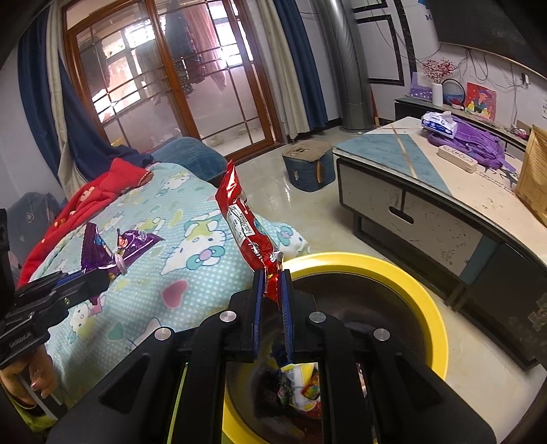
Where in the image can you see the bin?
[420, 300]

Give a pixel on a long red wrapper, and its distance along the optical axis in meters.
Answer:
[242, 225], 0.141 meters

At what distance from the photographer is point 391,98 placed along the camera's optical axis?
1.664m

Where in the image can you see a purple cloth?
(471, 140)

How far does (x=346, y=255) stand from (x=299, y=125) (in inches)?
77.09

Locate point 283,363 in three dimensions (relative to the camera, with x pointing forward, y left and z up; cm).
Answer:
(35.9, -2.4, -28.4)

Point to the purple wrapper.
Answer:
(116, 251)

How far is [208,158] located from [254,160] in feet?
3.519

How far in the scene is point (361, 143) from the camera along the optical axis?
725 millimetres

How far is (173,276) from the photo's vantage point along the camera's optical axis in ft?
0.747

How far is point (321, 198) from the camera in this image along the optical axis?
4.097 ft

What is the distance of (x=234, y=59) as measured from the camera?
157.5 cm

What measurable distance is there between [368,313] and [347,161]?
597 mm

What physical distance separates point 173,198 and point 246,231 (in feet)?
1.086

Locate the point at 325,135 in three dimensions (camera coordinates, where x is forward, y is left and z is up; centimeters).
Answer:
(203.4, -57.4, 94.3)

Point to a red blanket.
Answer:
(92,194)

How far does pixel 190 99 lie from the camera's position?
1598 millimetres

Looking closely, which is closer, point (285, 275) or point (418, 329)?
point (285, 275)

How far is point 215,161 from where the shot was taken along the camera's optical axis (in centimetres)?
98.1

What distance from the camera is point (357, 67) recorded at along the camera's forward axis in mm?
1523

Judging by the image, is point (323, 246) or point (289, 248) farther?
point (323, 246)

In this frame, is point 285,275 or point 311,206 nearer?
point 285,275
